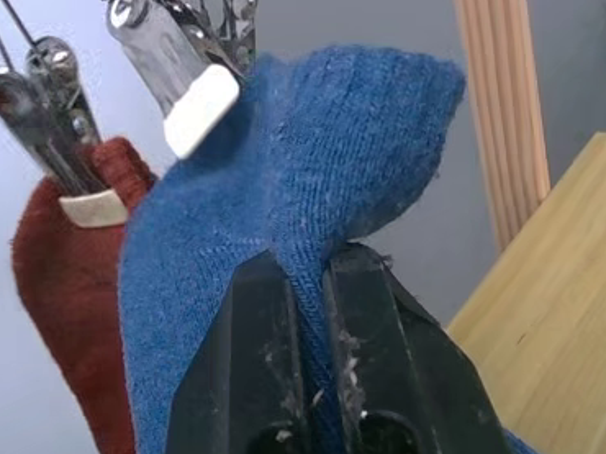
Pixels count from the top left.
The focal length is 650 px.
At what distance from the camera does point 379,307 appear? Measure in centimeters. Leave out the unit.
7.9
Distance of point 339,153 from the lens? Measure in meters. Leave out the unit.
0.095
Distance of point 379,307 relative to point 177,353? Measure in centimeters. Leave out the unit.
4.2
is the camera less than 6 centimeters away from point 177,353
no
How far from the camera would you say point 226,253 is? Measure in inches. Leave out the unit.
4.3
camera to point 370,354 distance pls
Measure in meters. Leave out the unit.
0.071
